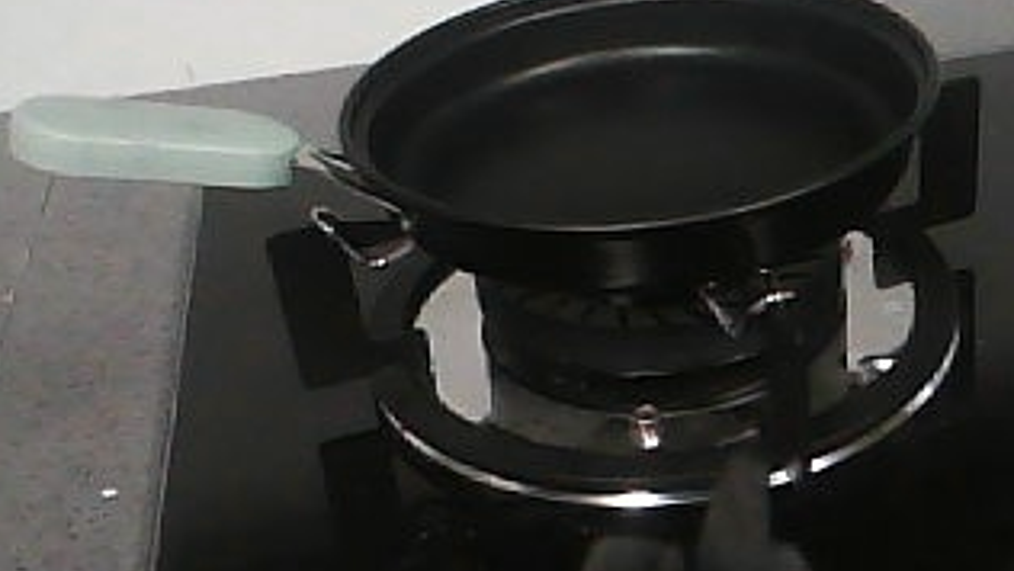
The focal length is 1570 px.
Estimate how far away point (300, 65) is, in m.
0.699
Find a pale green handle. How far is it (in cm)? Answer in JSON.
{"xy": [101, 139], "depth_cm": 36.4}
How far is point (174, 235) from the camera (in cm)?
57.5
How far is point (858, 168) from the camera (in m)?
0.386
